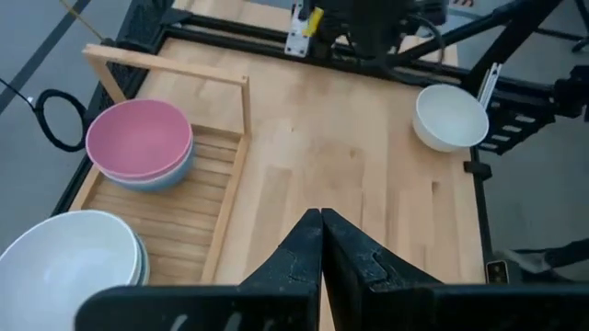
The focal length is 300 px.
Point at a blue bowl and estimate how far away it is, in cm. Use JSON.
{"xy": [156, 184], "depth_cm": 45.1}
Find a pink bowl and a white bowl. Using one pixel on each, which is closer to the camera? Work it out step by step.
Pink bowl: at (140, 132), depth ≈ 48.3 cm
White bowl: at (451, 119), depth ≈ 65.0 cm
Comparison: 48.3 < 65.0
Closer to the camera: pink bowl
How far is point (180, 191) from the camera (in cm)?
53.0
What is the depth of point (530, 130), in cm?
76.6
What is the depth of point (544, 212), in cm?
156.9
